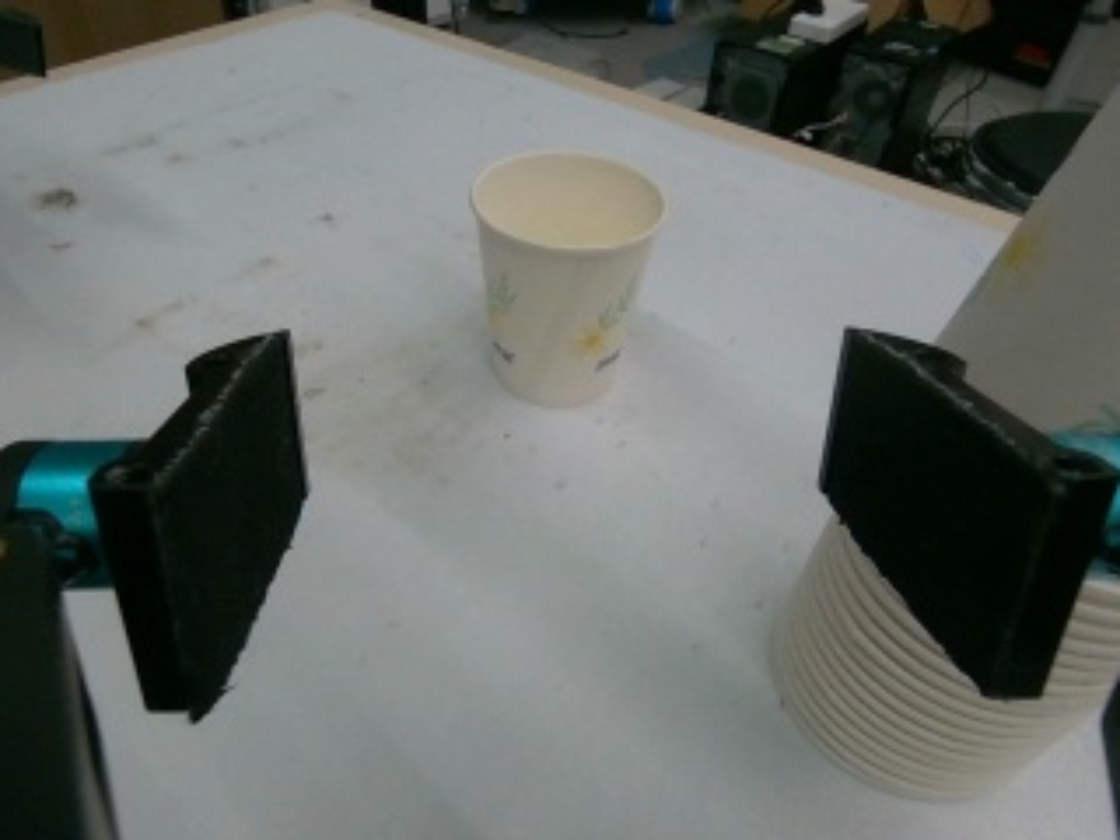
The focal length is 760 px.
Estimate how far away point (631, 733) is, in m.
0.216
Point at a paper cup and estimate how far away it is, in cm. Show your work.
Location: (568, 208)
Edges: (568, 152), (568, 404)
Apparent size = 404 - 152 = 252 px
Real size ≈ 9.9 cm
Distance = focal length · real size / apparent size = 760 · 9.9 / 252 = 29.9 cm
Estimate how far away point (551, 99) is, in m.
0.548
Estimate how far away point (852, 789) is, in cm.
20.6
